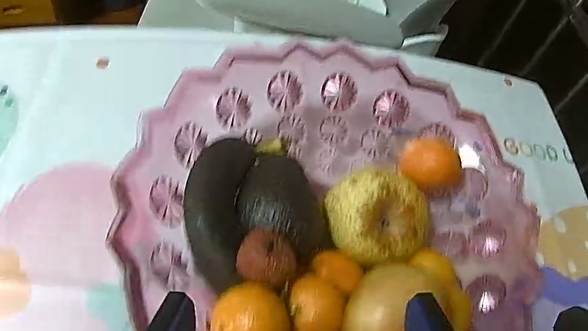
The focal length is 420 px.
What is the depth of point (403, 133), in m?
0.321
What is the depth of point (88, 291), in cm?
25.2
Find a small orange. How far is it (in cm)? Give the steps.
Position in the image: (250, 321)
Edge pixels: (210, 322), (289, 322)
Apparent size = 289 − 210 = 79 px
Real size ≈ 4.0 cm
Distance from the camera = focal length × real size ÷ apparent size = 420 × 4.0 ÷ 79 = 21.3 cm
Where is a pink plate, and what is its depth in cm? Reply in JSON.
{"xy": [344, 107], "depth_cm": 32.1}
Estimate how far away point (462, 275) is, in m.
0.275
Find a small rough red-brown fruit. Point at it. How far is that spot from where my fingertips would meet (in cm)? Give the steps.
Where the fingertips would meet: at (294, 305), depth ≈ 13.1 cm
Small rough red-brown fruit: at (264, 257), depth ≈ 21.5 cm
Ahead = object depth − fingertip depth = 21.5 − 13.1 = 8.4 cm
Right of the fingertips ≈ -1.5 cm
Down from the fingertips ≈ -0.3 cm
Total distance = √(ahead² + right² + down²) = √(8.4² + (-1.5)² + (-0.3)²) = 8.5 cm
